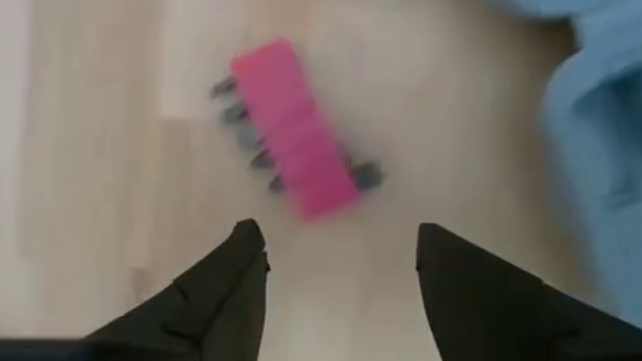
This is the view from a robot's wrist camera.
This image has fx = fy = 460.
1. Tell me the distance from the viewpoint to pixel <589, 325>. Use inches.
Roughly 2.5 in.
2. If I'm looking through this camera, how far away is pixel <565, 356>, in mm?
Approximately 58 mm.
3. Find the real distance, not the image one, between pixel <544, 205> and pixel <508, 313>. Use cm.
7.5 cm
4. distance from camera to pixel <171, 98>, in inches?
Approximately 5.3 in.
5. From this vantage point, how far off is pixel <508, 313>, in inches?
Close to 2.7 in.
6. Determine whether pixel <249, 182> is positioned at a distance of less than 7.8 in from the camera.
yes
